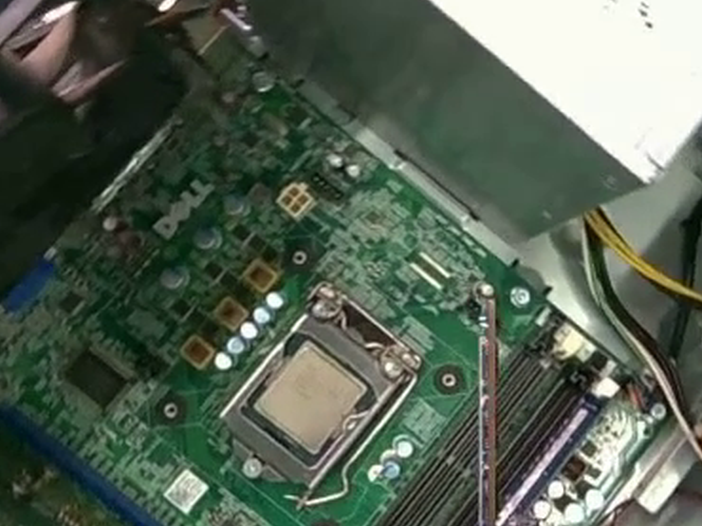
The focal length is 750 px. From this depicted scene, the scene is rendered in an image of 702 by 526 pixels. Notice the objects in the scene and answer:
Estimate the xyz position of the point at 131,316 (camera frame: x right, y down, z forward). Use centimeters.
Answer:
(-8.2, 2.0, 29.6)

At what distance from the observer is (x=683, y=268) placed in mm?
302

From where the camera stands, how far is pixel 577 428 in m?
0.275

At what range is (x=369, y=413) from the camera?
286 millimetres

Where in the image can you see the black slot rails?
[467,502]

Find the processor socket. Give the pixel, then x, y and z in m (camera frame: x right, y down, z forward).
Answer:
(304, 394), at (-0.017, 0.049, 0.286)

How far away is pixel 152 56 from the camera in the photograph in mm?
222

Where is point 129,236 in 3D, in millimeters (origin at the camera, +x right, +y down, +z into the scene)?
(-82, -10, 293)

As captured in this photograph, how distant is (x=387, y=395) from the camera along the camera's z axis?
0.942ft

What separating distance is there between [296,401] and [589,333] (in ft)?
0.393

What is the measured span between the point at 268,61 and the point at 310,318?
10.4 cm

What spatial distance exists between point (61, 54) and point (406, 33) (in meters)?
0.084

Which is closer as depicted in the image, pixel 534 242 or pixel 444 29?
pixel 444 29

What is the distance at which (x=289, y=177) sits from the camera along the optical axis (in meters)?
0.299

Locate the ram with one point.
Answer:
[490,416]

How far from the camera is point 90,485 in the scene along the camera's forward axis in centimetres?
28.1

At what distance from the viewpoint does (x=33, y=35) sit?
0.182 metres

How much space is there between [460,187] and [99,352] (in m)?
0.149
